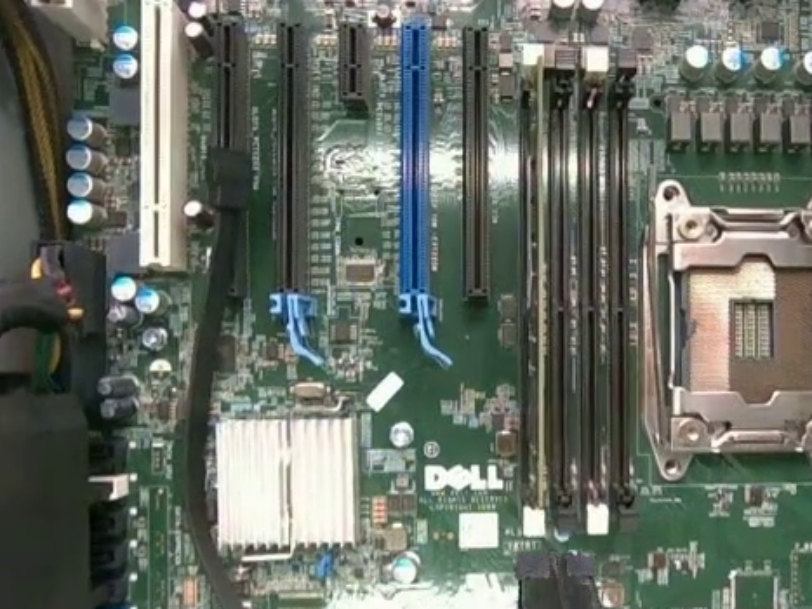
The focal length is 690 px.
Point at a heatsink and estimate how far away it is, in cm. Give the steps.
Position in the image: (287, 495)
Endpoints: (218, 484), (355, 484)
Apparent size = 355 − 218 = 137 px
Actual size ≈ 4.5 cm
Depth = focal length × actual size ÷ apparent size = 690 × 4.5 ÷ 137 = 22.7 cm
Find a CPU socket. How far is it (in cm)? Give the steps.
Position in the image: (746, 287)
Endpoints: (750, 210), (753, 452)
Apparent size = √((753 − 750)² + (452 − 210)²) = 242 px
Actual size ≈ 8.3 cm
Depth = focal length × actual size ÷ apparent size = 690 × 8.3 ÷ 242 = 23.7 cm
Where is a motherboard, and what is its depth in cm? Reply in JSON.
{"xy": [592, 282], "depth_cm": 23.4}
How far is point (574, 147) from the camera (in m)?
0.233
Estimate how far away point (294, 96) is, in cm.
22.5
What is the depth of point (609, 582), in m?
0.235
